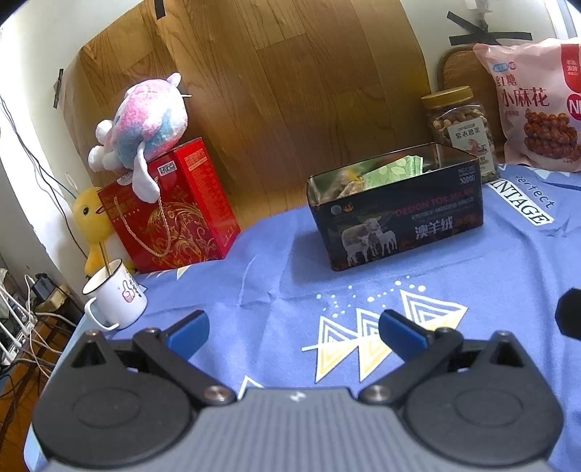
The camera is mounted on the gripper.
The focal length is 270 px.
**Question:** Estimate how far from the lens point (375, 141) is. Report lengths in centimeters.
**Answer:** 42.2 cm

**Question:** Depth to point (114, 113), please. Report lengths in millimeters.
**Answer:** 399 mm

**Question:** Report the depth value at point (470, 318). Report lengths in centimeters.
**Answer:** 17.9 cm

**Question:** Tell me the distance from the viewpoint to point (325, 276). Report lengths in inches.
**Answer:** 11.5 in

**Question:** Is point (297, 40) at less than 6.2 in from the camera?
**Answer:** No

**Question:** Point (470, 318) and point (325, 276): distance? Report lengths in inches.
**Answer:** 6.2 in

